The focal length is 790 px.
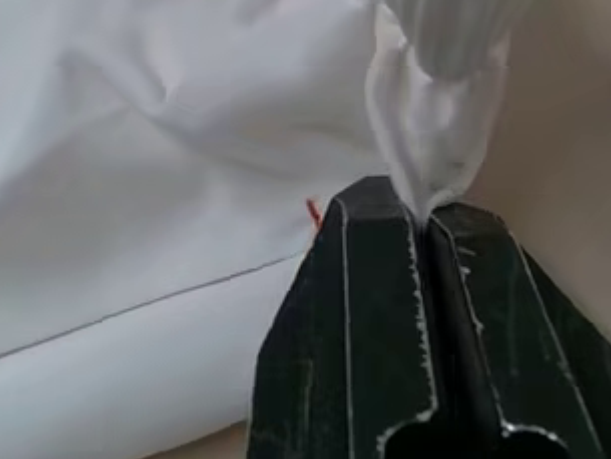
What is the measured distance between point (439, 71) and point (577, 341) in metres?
0.03

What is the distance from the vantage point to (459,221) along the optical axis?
0.07 m

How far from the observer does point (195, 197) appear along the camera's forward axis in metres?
0.12

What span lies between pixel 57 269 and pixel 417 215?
0.216ft

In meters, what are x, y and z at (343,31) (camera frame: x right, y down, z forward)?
(0.005, -0.026, 0.102)

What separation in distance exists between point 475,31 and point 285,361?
31 mm

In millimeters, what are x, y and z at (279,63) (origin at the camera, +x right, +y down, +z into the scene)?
(-3, -23, 107)

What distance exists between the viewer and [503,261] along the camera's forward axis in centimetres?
6.9

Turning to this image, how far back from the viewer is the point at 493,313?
65mm

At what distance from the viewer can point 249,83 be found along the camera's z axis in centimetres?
10.9

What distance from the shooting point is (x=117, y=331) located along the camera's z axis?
0.366 ft

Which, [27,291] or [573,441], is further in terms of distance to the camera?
[27,291]

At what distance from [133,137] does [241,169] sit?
0.069 feet

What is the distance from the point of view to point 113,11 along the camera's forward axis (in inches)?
5.70

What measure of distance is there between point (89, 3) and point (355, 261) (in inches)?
4.11

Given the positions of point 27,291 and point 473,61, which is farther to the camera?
point 27,291

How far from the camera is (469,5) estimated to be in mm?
61

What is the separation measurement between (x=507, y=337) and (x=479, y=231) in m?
0.01

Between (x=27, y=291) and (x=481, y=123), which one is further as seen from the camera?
(x=27, y=291)

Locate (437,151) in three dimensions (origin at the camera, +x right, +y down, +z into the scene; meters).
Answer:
(0.013, -0.008, 0.078)

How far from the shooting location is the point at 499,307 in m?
0.07
